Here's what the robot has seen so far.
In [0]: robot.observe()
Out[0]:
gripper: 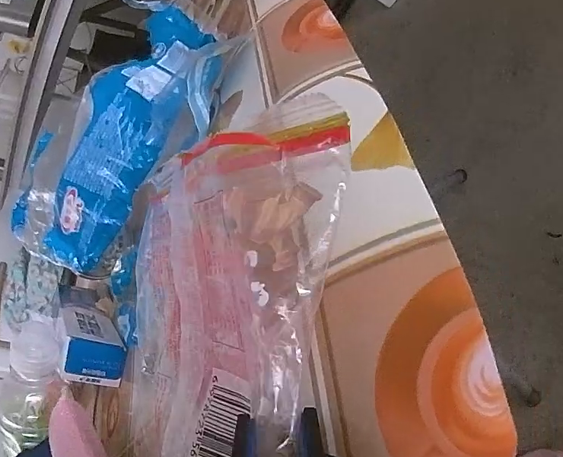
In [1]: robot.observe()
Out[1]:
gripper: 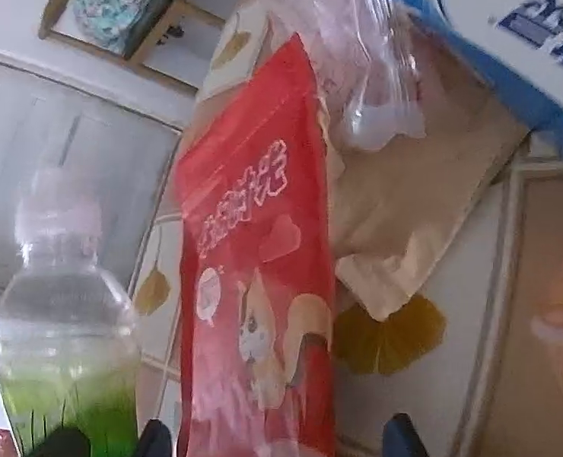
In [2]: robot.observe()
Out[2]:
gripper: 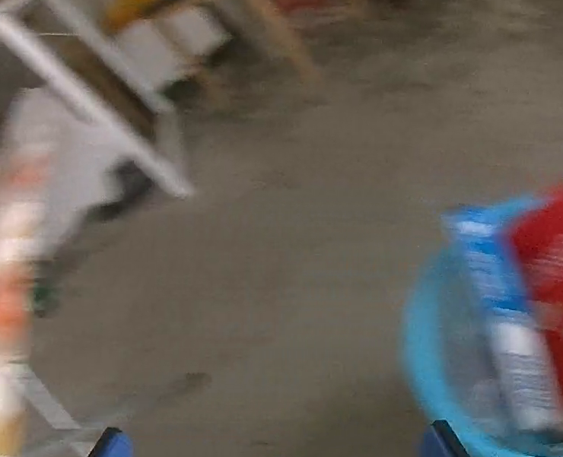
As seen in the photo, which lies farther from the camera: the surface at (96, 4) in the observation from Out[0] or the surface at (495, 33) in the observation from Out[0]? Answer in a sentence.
The surface at (96, 4) in the observation from Out[0] is more distant.

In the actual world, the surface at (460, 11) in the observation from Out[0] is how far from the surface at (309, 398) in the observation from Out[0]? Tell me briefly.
Estimated: 924 mm.

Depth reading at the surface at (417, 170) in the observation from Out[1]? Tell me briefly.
Around 162 mm.

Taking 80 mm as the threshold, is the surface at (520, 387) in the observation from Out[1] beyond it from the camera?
Yes.

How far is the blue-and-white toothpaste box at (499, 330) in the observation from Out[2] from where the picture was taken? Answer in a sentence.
It's roughly 341 mm from the lens.

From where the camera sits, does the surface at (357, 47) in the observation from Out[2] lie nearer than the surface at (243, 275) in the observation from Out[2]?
No.

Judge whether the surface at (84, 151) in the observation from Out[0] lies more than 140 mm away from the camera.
Yes.

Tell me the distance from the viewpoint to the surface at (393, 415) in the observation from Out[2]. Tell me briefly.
556 mm or so.

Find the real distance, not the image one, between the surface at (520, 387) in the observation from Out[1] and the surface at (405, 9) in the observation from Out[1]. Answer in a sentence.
It comes to 112 mm.

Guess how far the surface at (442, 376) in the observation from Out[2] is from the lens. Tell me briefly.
375 mm.

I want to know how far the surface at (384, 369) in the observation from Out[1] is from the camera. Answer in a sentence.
The surface at (384, 369) in the observation from Out[1] sits about 146 mm away.

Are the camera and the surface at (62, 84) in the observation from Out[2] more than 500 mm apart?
Yes.

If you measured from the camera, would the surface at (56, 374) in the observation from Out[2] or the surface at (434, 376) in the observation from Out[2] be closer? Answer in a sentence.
The nearer one is the surface at (434, 376) in the observation from Out[2].

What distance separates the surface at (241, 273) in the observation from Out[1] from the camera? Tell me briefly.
About 195 mm from the camera.

